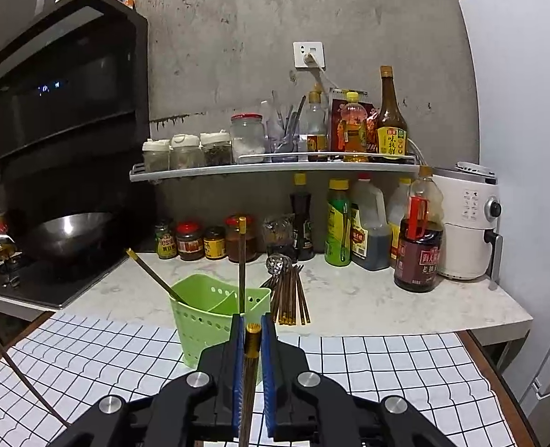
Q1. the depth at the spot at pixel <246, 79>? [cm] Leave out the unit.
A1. 77.2

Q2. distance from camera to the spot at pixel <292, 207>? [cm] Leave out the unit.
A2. 84.5

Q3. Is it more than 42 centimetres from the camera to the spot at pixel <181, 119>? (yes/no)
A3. yes

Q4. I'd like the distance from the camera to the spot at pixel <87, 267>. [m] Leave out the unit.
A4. 0.733

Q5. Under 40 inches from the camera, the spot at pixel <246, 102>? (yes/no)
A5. yes

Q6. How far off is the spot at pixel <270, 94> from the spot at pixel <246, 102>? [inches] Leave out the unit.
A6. 3.0

